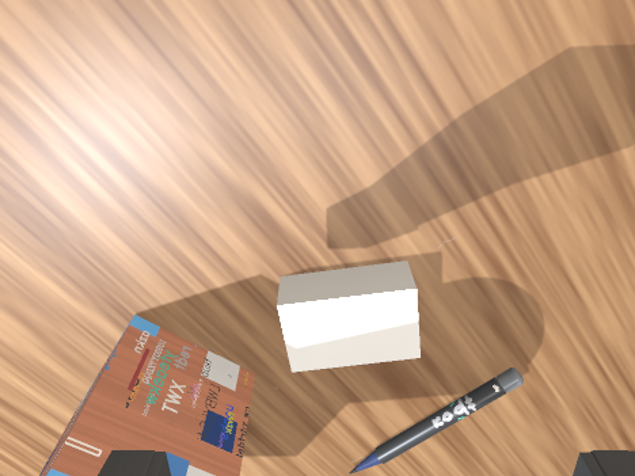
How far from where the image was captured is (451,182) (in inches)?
6.46

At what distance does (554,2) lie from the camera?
139 mm

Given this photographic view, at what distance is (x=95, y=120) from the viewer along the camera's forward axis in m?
0.154

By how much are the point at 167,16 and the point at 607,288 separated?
0.591 feet

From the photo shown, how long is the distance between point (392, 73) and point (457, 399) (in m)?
0.139

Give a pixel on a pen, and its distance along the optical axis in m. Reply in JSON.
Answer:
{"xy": [443, 418], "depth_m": 0.207}

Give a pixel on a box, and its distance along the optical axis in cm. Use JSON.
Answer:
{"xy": [158, 414], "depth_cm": 15.9}

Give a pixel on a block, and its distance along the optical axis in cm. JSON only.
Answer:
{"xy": [349, 316], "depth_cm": 16.7}

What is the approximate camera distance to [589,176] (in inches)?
6.44

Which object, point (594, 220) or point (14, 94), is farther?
point (594, 220)

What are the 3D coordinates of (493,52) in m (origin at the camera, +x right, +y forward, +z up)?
(0.052, 0.145, 0.056)

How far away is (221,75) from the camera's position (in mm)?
148

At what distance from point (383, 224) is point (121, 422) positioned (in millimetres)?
107

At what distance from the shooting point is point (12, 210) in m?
0.168

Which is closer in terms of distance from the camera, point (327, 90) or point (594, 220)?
point (327, 90)

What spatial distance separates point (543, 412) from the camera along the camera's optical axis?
215mm

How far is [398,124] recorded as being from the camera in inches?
6.10

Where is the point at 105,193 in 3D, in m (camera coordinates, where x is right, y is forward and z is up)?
(-0.072, 0.165, 0.015)

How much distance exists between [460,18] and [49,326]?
184 millimetres
